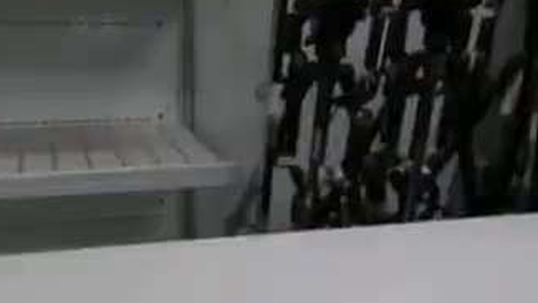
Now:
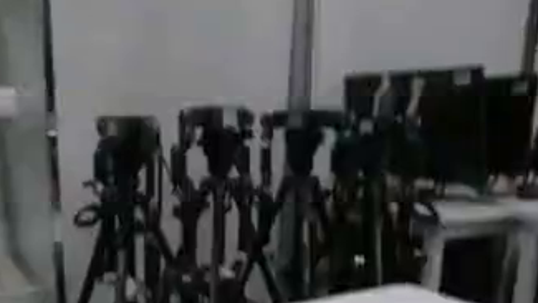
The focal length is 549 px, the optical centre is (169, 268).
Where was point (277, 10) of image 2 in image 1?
out of view
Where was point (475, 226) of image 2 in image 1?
out of view
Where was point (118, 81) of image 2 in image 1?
out of view
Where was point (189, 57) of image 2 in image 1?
out of view
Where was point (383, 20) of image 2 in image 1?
out of view
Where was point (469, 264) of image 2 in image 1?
out of view
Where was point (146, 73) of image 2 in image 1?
out of view
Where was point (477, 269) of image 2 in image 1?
out of view
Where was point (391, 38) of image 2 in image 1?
out of view
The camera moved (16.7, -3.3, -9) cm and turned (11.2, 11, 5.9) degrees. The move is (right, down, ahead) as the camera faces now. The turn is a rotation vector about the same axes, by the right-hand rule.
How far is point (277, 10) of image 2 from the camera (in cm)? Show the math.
In image 1: out of view, so can't triangulate
Estimated depth ≈ 183.9 cm
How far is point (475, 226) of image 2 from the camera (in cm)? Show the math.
In image 1: out of view, so can't triangulate
Estimated depth ≈ 160.4 cm
